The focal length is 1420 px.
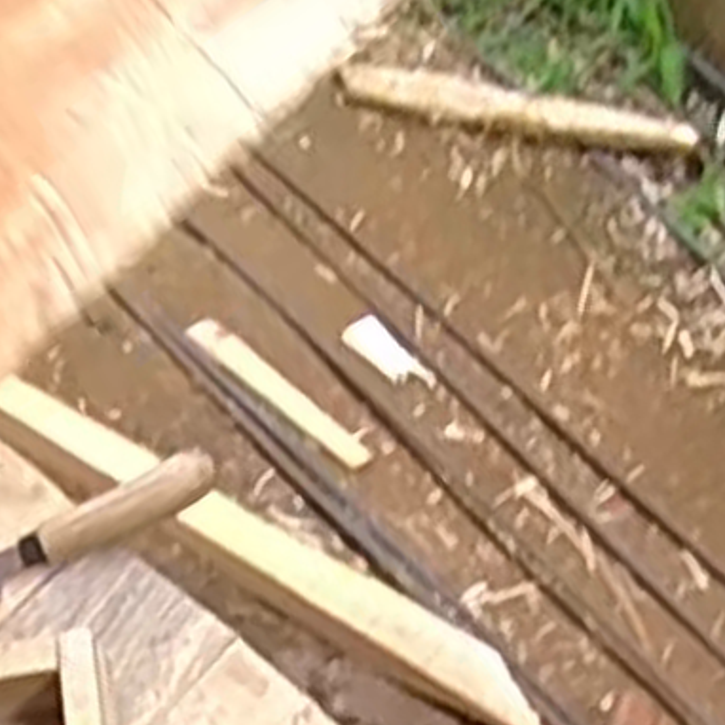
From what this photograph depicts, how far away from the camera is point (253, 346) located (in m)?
0.969

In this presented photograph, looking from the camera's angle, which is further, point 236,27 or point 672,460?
point 672,460

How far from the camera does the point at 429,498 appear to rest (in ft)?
3.030

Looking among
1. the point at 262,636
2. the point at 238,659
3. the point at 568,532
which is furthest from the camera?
the point at 568,532

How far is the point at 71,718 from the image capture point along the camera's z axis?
60.6 cm

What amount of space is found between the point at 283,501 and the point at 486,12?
21.57 inches

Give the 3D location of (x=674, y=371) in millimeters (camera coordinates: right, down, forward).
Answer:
(220, 6, 998)

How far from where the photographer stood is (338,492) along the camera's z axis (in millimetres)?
888

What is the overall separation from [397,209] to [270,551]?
37.0 centimetres

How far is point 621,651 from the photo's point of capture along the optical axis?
85.4 cm

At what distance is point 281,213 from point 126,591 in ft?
1.456

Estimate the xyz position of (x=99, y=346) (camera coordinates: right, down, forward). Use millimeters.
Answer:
(-172, -11, 935)

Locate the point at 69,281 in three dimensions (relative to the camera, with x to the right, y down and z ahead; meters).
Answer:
(-0.067, -0.018, 0.326)

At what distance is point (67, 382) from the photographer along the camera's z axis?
0.901 meters

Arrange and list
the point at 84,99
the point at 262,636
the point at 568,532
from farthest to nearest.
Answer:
the point at 568,532
the point at 262,636
the point at 84,99

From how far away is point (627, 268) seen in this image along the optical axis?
106.1 centimetres

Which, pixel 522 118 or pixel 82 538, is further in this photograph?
pixel 522 118

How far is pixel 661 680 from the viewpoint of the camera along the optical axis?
32.86 inches

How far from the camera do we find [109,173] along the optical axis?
328 mm

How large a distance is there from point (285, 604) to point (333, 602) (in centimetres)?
2.7

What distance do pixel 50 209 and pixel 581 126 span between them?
85.6 centimetres

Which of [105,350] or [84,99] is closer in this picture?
[84,99]

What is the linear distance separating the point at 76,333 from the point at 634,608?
398 mm
